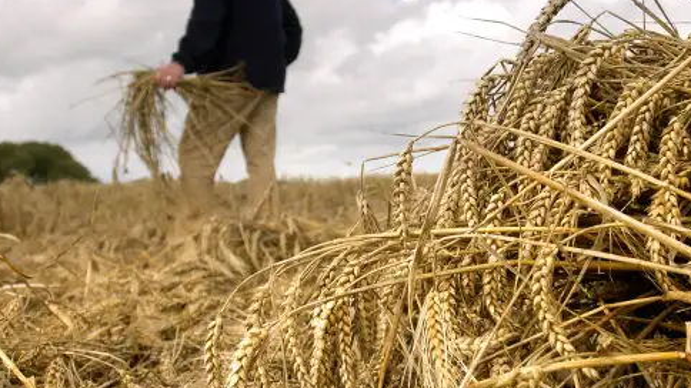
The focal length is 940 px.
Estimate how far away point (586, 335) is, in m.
1.867
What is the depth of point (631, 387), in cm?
185.5
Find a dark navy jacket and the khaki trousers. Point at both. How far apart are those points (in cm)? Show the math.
Dark navy jacket: pixel (240, 14), depth: about 445.2 cm
Khaki trousers: pixel (216, 141), depth: about 451.5 cm
Difference across the image: about 61.2 cm
Depth difference = 451.5 - 445.2 = 6.3 cm
Straight-line distance = sqrt(difference across the image^2 + depth difference^2) = sqrt(61.2^2 + 6.3^2) = 61.5 cm
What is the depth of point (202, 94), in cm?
442.6
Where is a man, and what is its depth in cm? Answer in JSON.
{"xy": [227, 43], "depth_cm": 451.8}
